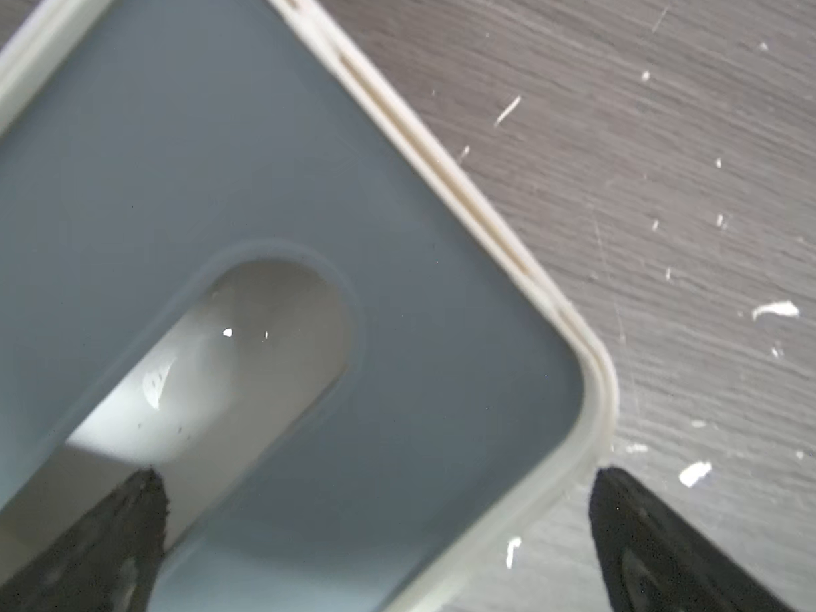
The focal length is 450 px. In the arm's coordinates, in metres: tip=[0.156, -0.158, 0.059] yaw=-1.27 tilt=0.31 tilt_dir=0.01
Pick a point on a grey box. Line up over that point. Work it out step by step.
Grey box: at (169, 170)
Where the gripper would land: (356, 385)
Offset right in the picture ~ -0.032 m
Offset up in the picture ~ 0.064 m
Picture right, in the arm's axes = (cos(yaw), sin(yaw)) = (cos(-1.27), sin(-1.27)) = (0.296, -0.955)
Picture up, in the arm's axes = (-sin(yaw), cos(yaw)) = (0.955, 0.296)
Move = offset right * picture right + offset up * picture up = -0.032 * (0.296, -0.955) + 0.064 * (0.955, 0.296) = (0.052, 0.050) m
New position = tip + move = (0.156, -0.158) + (0.052, 0.050) = (0.208, -0.108) m
Length of the move = sqrt(0.052**2 + 0.050**2) = 0.072 m
Lined up before moving (within 0.02 m)? 0.072 >= 0.02, so no
